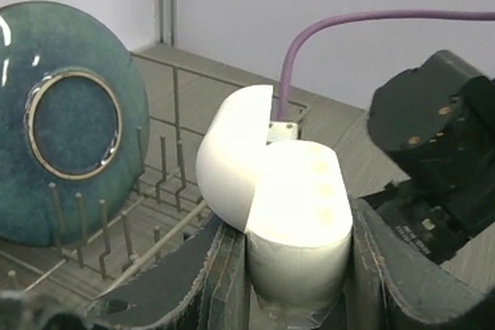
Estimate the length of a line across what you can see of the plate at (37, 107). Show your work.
True size ≈ 20.1 cm
Edge pixels: (37, 1), (37, 245)
Apparent size = 245 − 1 = 244 px
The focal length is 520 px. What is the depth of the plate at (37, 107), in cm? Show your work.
Depth = focal length × true size / apparent size = 520 × 20.1 / 244 = 42.8 cm
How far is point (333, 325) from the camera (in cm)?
35.1
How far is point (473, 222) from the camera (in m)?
0.323
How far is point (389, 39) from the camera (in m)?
0.809
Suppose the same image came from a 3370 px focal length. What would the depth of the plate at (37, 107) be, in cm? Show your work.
Depth = focal length × true size / apparent size = 3370 × 20.1 / 244 = 277.6 cm
